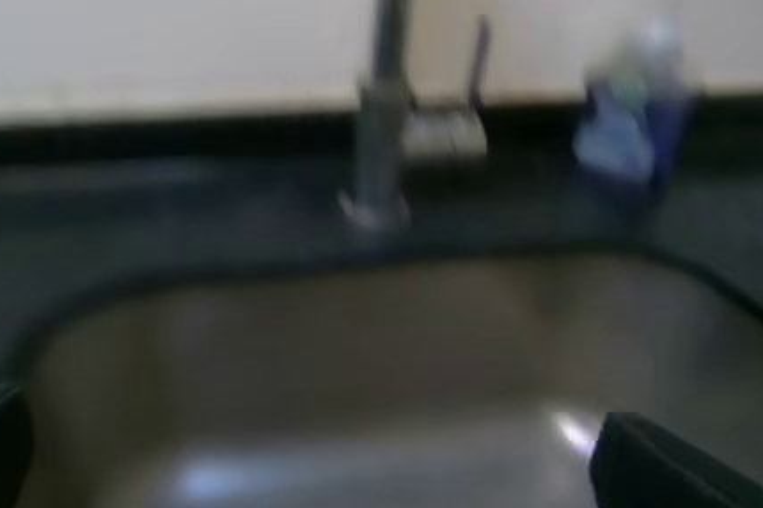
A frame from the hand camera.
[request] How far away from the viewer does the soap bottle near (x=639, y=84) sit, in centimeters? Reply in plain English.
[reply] Along the camera's viewing axis, the soap bottle near (x=639, y=84) is 42.9 centimeters out.
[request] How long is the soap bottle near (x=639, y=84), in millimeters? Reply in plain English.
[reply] End to end, the soap bottle near (x=639, y=84) spans about 123 millimeters.
